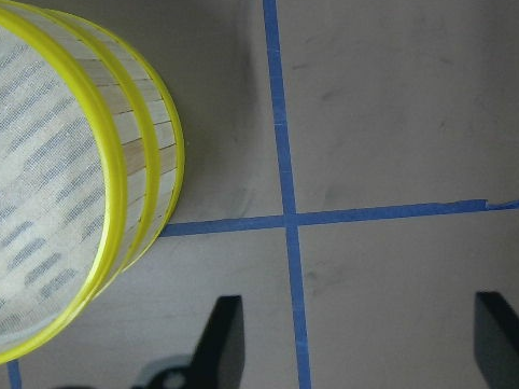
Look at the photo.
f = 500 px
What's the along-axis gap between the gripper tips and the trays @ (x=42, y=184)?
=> 14.4 centimetres
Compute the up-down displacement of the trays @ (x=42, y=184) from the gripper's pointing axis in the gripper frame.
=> up: 1.2 centimetres
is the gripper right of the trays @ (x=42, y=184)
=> yep
